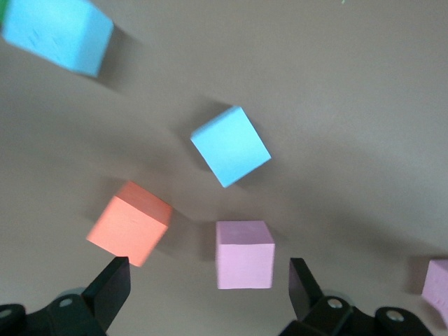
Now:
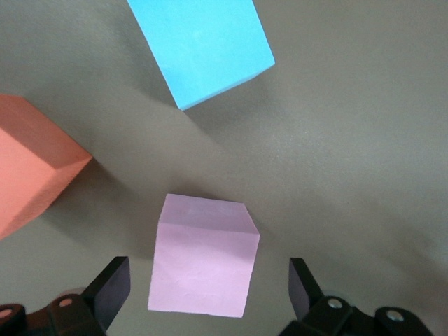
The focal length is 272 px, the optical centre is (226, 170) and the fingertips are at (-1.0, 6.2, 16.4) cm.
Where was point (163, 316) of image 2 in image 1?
[227, 291]
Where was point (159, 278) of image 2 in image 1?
[223, 272]
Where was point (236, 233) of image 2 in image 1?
[261, 244]
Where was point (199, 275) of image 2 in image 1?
[244, 268]
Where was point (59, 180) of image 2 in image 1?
[165, 229]
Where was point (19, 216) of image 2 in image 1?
[148, 252]
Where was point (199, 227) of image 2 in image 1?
[240, 244]
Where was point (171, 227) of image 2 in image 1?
[226, 246]
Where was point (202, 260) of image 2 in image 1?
[244, 261]
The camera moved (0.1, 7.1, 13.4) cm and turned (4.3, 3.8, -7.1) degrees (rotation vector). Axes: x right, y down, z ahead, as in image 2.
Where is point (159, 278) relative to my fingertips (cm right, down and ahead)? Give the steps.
In image 1: (223, 272)
Lens distortion: small
Corrected for the turn = (223, 272) rotated by (-4.3, -3.8, 7.1) degrees = (190, 294)
Parallax in x = 190 - 159 = 31 px
Pixels from centre = 190 - 226 = -36 px
Depth = (focal length * move right - pixels from centre * move ahead) / parallax = (272 * 0.1 - (-36) * 13.4) / 31 = (27.2 - (-482.4)) / 31 = 509.6 / 31 = 16.4 cm
Right of the camera = (x - centre x) * depth / focal length = (159 - 226) * 16.4 / 272 = -4.0 cm
Down from the camera = (y - centre y) * depth / focal length = (278 - 170) * 16.4 / 272 = 6.5 cm
Offset = (right, down, depth) - fingertips = (-4.0, 6.5, 16.4) - (-1.0, 6.2, 16.4) = (-3.0, 0.3, 0.0) cm
Between the fingers? maybe
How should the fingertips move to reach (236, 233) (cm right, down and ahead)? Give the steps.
In image 1: (261, 244)
Lens distortion: small
Corrected for the turn = (261, 244) rotated by (-4.3, -3.8, 7.1) degrees = (233, 269)
Parallax in y = 269 - 233 = 36 px
Pixels from centre = 269 - 170 = 99 px
Depth = (focal length * move down - pixels from centre * move ahead) / parallax = (272 * 7.1 - 99 * 13.4) / 36 = (1931.2 - 1326.6) / 36 = 604.6 / 36 = 16.8 cm
Right of the camera = (x - centre x) * depth / focal length = (236 - 226) * 16.8 / 272 = 0.6 cm
Down from the camera = (y - centre y) * depth / focal length = (233 - 170) * 16.8 / 272 = 3.9 cm
Offset = (right, down, depth) - fingertips = (0.6, 3.9, 16.8) - (-1.0, 6.2, 16.4) = (1.6, -2.3, 0.4) cm
Between the fingers? no
